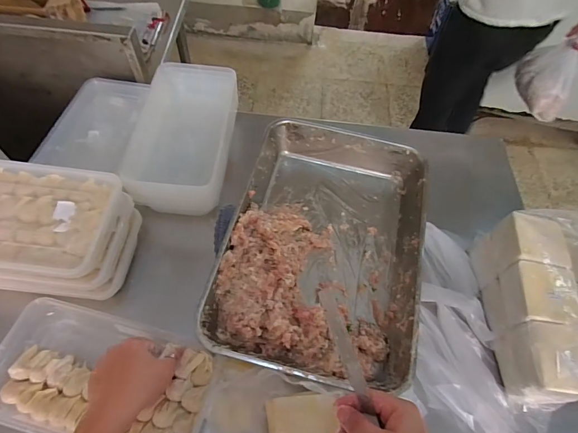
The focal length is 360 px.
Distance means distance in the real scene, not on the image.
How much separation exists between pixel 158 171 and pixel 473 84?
126.2 centimetres

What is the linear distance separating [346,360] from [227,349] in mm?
204

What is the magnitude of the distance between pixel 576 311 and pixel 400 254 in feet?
0.898

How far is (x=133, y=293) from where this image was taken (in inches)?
27.11

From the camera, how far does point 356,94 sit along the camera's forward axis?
7.719ft

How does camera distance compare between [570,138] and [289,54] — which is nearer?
[570,138]

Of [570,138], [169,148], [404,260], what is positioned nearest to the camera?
[404,260]

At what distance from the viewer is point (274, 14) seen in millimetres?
2559

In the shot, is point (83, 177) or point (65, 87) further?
point (65, 87)

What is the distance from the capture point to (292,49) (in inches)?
105.05

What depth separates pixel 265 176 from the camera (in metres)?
0.748

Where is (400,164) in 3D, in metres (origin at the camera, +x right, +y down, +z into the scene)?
(0.240, -0.111, 0.773)

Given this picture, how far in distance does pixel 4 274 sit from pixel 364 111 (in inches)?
82.68

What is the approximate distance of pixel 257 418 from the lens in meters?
0.547

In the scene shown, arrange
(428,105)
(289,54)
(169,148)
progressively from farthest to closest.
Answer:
(289,54), (428,105), (169,148)

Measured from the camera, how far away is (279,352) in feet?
1.953

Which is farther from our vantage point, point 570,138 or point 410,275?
point 570,138

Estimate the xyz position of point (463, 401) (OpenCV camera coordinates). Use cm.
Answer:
(27.4, 29.0, 56.1)

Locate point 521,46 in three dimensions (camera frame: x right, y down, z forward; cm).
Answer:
(76.5, -56.0, 117.7)

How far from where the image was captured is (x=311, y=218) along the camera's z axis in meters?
0.742

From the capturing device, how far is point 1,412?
52.5cm

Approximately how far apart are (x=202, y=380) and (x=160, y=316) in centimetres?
20.7

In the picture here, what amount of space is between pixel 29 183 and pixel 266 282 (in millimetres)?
407
